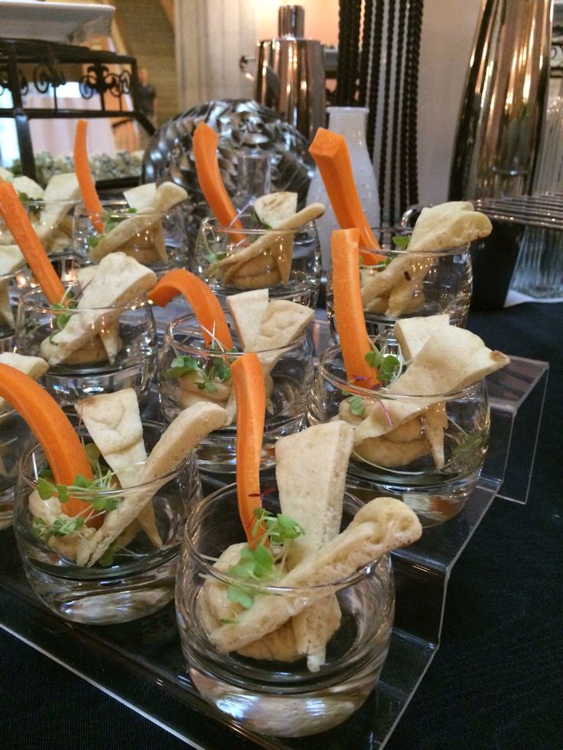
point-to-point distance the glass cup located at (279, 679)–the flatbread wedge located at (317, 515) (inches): 2.1
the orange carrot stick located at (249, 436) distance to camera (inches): 14.0
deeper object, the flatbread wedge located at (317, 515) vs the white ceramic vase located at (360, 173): white ceramic vase
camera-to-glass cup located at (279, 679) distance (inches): 12.8
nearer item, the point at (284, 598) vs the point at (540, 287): point at (284, 598)
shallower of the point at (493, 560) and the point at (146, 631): point at (146, 631)
